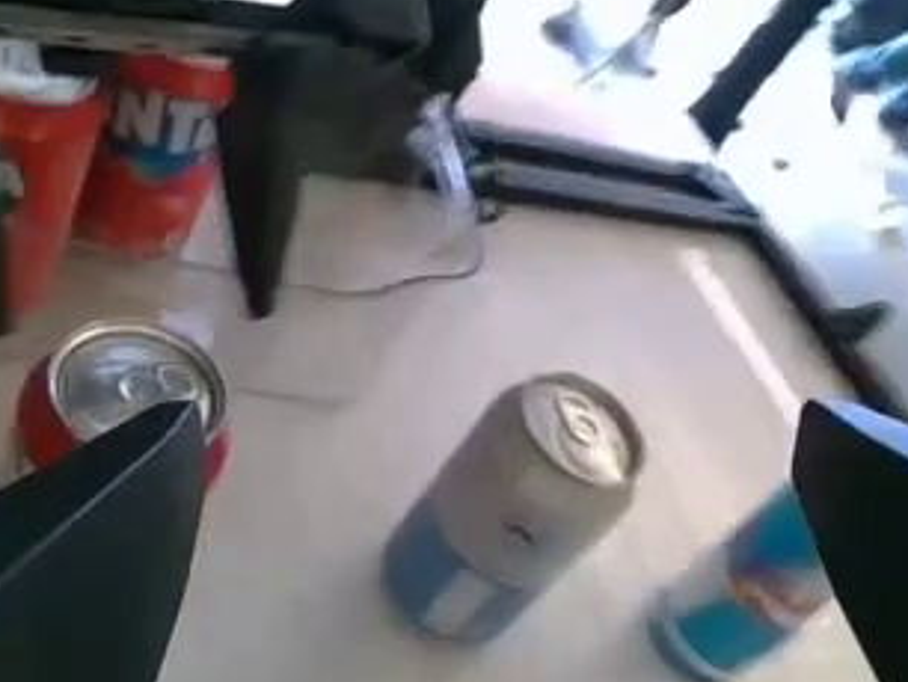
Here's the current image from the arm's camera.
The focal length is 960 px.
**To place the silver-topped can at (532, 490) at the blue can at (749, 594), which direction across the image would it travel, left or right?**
right

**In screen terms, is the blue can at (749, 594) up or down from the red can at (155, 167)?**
down

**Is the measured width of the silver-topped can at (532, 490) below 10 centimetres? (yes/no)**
yes

